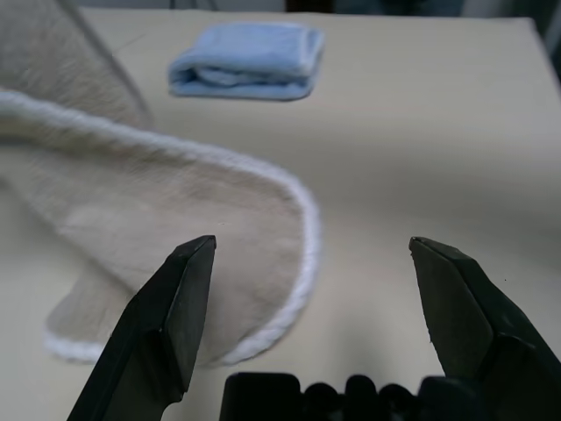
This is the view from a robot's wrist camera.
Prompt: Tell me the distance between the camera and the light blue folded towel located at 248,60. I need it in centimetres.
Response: Maybe 36.4 centimeters.

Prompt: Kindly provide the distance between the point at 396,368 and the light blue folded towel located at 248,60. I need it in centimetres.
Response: About 32.1 centimeters.

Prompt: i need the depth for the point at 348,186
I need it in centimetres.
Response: Roughly 27.7 centimeters.

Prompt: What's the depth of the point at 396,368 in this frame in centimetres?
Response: Its depth is about 17.7 centimeters.

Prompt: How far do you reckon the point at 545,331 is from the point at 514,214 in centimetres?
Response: Straight line: 9.1 centimeters.

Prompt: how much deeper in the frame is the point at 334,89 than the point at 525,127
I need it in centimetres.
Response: Around 8.0 centimeters deeper.

